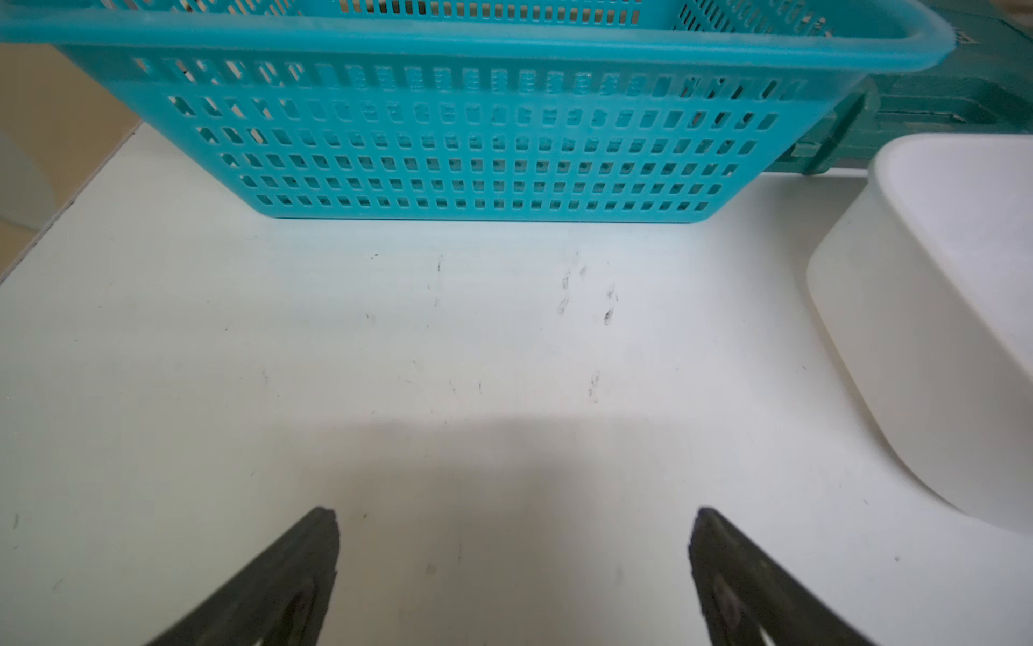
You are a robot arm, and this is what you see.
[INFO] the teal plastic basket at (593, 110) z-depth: 5.9 inches
